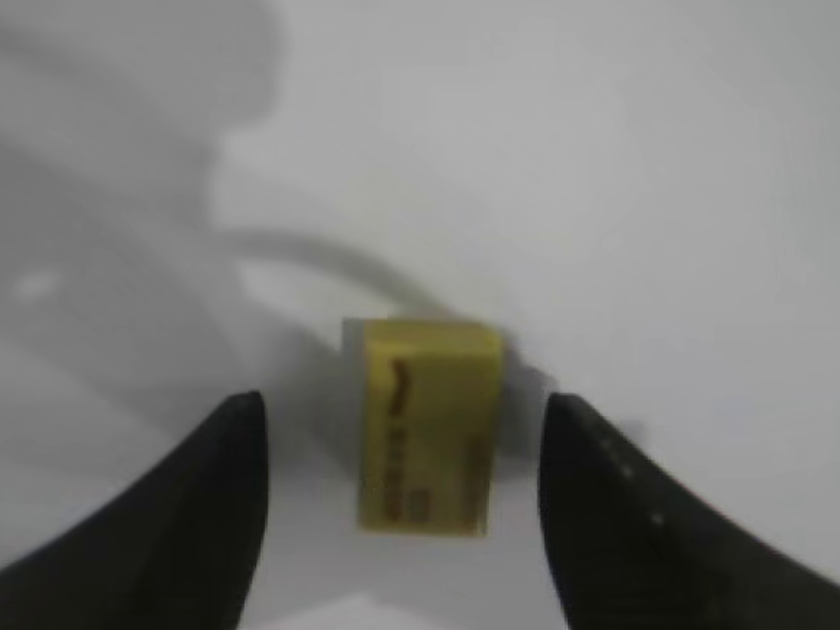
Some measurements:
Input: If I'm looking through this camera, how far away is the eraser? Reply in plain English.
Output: Its depth is about 11.1 cm.
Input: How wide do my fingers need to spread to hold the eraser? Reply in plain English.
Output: It measures about 2.1 cm.
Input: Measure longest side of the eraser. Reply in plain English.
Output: Around 3.5 cm long.
